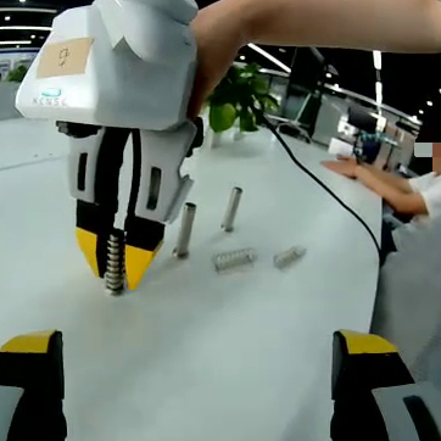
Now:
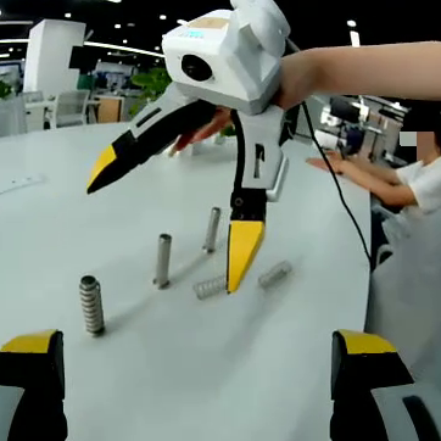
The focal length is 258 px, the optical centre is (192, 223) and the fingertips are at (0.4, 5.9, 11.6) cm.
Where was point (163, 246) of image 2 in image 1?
[187, 215]
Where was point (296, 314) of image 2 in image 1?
[309, 295]
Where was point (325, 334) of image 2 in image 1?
[328, 331]
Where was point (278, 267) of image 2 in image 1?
[292, 249]
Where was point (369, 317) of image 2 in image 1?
[377, 306]
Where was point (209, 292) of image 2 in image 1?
[227, 264]
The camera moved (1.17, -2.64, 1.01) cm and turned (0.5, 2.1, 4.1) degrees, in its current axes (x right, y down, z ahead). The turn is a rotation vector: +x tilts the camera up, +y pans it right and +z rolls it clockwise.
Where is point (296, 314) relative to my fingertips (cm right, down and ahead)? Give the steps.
Match in image 1: (309, 295)
Lens distortion: too large to triangulate
Depth ≈ 23.9 cm
Right of the camera ≈ 10.8 cm
Down from the camera ≈ 9.4 cm
Offset = (right, down, depth) - fingertips = (10.8, 9.4, 23.9) - (0.4, 5.9, 11.6) = (10.4, 3.5, 12.3) cm
Between the fingers? no
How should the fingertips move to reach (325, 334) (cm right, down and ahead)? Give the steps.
Match in image 1: (328, 331)
Lens distortion: too large to triangulate
Depth ≈ 21.6 cm
Right of the camera ≈ 13.4 cm
Down from the camera ≈ 11.1 cm
Offset = (right, down, depth) - fingertips = (13.4, 11.1, 21.6) - (0.4, 5.9, 11.6) = (13.0, 5.2, 10.0) cm
Between the fingers? no
